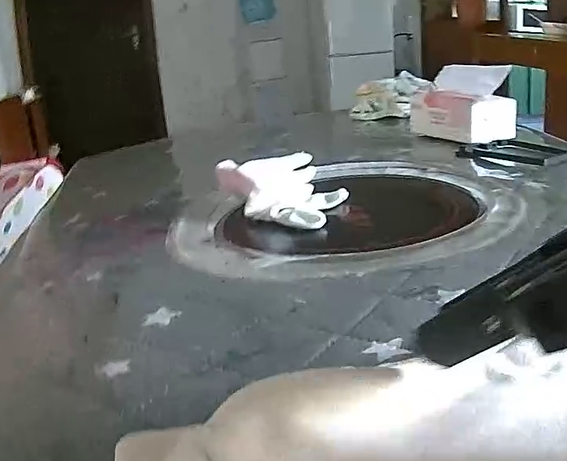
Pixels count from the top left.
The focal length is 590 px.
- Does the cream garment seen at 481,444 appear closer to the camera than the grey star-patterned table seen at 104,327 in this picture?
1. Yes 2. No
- 1. Yes
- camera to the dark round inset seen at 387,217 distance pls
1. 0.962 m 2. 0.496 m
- 2. 0.496 m
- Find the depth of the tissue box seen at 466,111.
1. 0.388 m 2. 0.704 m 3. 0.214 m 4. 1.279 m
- 2. 0.704 m
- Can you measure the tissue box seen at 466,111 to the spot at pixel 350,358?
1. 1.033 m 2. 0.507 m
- 2. 0.507 m
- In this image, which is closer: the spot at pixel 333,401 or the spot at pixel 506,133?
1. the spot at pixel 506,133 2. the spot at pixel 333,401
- 2. the spot at pixel 333,401
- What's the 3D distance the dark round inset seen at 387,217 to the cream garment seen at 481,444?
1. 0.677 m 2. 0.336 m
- 2. 0.336 m
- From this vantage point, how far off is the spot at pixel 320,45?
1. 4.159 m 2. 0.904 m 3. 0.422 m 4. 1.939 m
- 1. 4.159 m
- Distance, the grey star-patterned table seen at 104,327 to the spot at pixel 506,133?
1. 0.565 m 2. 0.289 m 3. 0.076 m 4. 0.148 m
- 1. 0.565 m
